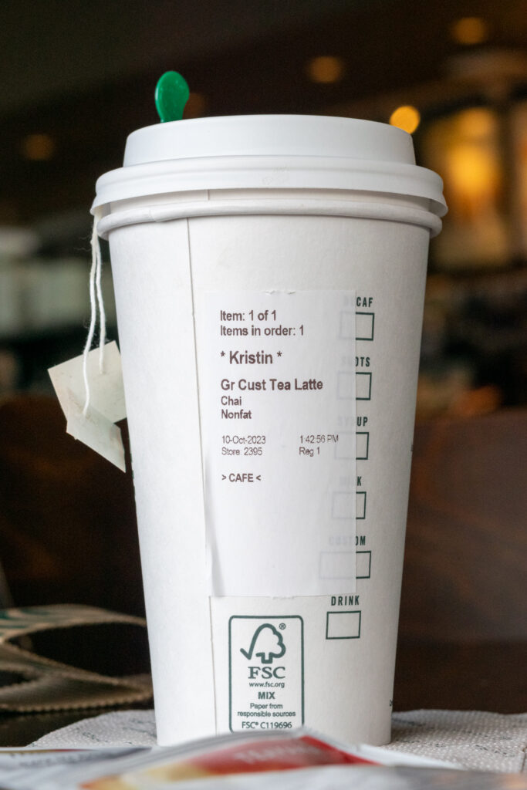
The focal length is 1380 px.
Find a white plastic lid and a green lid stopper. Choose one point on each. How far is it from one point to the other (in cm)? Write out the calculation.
White plastic lid: pixel (270, 158), depth ≈ 33.7 cm
Green lid stopper: pixel (171, 96), depth ≈ 37.2 cm
Offset in the image plane ≈ 3.5 cm
Depth offset = 37.2 - 33.7 = 3.5 cm
Total distance = √(offset in the image plane² + depth offset²) = √(3.5² + 3.5²) = 4.9 cm
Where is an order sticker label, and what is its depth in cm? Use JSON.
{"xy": [278, 440], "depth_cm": 34.1}
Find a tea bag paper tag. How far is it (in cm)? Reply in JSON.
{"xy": [99, 403], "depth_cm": 37.8}
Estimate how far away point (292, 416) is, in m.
0.340
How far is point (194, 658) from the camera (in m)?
0.352
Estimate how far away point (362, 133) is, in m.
0.349
